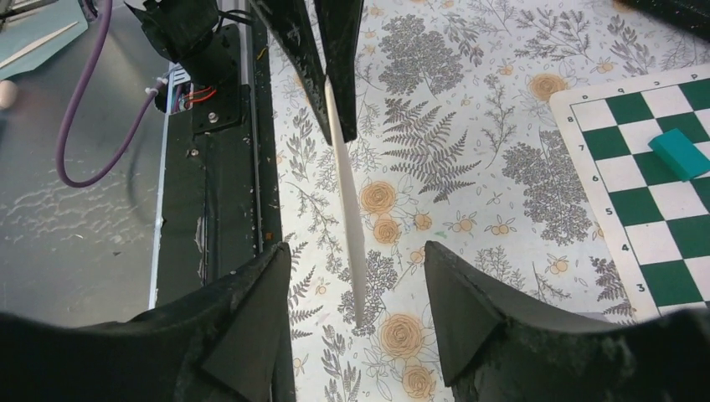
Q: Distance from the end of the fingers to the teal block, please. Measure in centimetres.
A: 37.3 cm in a straight line.
